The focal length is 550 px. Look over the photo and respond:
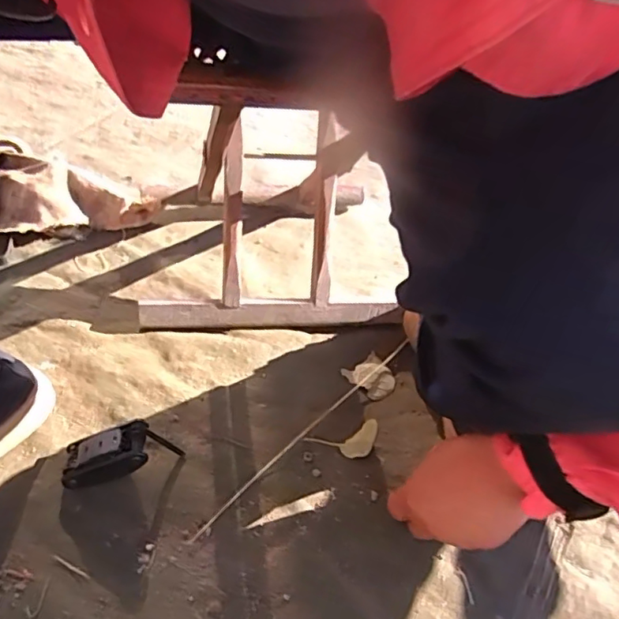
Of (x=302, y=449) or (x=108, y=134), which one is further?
(x=108, y=134)

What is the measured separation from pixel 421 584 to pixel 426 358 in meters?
0.20

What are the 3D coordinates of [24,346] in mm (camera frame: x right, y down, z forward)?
(-323, 43, 581)

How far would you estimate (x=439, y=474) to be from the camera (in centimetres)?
45.0

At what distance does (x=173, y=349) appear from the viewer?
61.1 cm

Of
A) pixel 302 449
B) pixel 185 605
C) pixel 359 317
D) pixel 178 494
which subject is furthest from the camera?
pixel 359 317

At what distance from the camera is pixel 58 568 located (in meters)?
0.42

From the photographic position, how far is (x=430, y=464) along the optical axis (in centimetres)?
46.2

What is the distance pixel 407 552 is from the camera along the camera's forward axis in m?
0.49

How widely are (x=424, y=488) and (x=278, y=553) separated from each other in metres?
0.14

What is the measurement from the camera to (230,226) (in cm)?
63.5

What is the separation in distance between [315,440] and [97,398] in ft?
0.77

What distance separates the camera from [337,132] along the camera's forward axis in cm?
63.6

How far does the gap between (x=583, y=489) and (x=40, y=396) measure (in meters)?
0.46

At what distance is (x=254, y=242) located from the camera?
0.77 meters

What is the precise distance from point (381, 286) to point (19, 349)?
46.5 cm

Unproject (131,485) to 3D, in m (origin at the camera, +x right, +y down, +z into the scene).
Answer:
(-0.169, 0.167, 0.484)

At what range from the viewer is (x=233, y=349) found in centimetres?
62.7

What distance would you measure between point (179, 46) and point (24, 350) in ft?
1.22

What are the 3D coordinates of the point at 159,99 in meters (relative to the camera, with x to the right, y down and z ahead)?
(-0.108, -0.143, 0.393)

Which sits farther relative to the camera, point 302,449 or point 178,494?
point 302,449

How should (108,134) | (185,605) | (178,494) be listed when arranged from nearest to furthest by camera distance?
1. (185,605)
2. (178,494)
3. (108,134)

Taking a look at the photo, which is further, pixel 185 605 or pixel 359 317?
pixel 359 317
